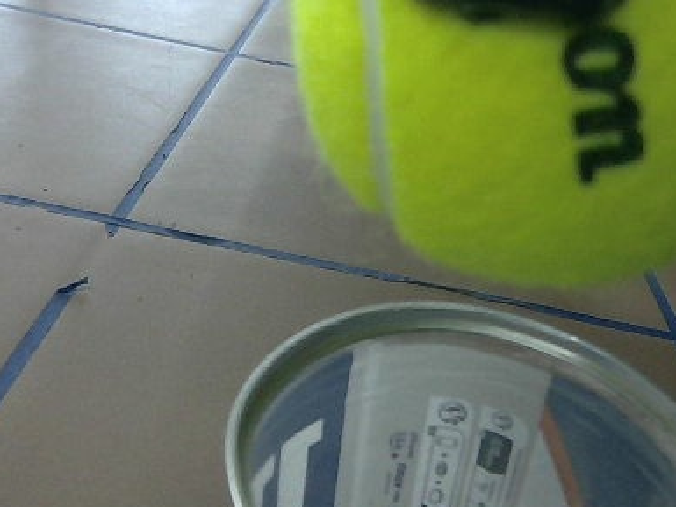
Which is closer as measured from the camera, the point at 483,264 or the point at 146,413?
the point at 483,264

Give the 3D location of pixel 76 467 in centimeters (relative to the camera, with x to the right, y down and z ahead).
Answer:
(-11.9, 9.7, 38.0)

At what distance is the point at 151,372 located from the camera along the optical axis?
1.452 ft

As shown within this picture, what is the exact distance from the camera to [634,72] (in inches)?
3.62

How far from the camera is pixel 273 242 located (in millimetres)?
580

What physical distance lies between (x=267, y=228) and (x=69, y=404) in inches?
8.69

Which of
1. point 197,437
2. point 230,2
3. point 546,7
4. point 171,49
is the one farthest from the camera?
point 230,2

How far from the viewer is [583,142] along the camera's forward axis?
3.78 inches

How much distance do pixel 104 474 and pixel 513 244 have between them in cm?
31.9

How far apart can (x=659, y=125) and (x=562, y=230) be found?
0.017 meters

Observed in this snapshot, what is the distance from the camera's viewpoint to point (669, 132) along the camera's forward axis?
0.095 m

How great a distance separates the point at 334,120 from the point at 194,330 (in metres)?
0.387

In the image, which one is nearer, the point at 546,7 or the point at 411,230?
the point at 546,7

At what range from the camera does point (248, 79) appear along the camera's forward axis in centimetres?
85.1

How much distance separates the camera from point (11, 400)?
0.407 metres

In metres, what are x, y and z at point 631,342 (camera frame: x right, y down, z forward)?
(0.198, 0.060, 0.554)

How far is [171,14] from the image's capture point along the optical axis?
992 mm

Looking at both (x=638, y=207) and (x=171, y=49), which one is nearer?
(x=638, y=207)

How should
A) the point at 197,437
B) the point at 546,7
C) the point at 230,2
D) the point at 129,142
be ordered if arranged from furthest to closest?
the point at 230,2, the point at 129,142, the point at 197,437, the point at 546,7

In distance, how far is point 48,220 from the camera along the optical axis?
1.806 ft

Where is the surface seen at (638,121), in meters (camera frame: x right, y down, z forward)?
(0.035, -0.015, 0.094)

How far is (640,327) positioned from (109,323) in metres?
0.356

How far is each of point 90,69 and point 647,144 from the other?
0.770 m
